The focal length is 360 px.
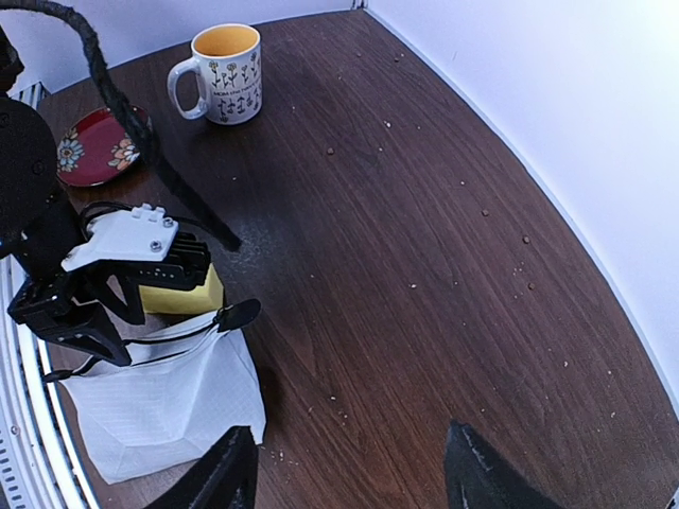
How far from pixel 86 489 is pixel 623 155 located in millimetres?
762

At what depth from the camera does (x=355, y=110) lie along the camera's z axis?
51.3 centimetres

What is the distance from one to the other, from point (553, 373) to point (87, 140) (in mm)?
703

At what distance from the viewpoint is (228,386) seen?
10.44 inches

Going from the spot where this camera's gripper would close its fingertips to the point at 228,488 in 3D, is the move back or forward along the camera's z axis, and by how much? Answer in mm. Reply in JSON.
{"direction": "back", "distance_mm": 21}

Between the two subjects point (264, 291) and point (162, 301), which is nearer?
point (162, 301)

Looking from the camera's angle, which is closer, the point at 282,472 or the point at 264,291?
the point at 282,472

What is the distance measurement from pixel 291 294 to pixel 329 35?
0.520m

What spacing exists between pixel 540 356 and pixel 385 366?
7.71 inches

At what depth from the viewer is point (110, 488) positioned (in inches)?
9.85

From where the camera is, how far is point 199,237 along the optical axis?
0.388 m

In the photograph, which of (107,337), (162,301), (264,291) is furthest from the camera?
(264,291)

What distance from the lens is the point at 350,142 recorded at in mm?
480

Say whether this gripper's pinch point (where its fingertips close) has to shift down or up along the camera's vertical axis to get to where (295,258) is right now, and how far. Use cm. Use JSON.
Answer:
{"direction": "up", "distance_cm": 4.8}

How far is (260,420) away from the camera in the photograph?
0.282 meters

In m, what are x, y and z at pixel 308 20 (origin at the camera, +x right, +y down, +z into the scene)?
(-0.075, -0.473, 0.630)

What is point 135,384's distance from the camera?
0.255 m

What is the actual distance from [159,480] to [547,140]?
2.217ft

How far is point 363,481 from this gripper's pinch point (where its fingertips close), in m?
0.263

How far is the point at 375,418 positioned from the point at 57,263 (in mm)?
301

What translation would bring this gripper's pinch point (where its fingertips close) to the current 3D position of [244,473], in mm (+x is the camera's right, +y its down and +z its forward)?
(-29, 6, -9)

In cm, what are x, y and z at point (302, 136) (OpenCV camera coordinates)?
(-5.7, -15.8, 47.4)

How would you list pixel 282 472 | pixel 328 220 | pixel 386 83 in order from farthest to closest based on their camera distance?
pixel 386 83 → pixel 328 220 → pixel 282 472

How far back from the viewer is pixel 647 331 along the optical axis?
413mm

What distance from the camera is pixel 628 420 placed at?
1.147 feet

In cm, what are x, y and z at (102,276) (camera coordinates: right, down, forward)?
(-16.4, 1.6, 20.5)

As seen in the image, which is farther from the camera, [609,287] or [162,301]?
[609,287]
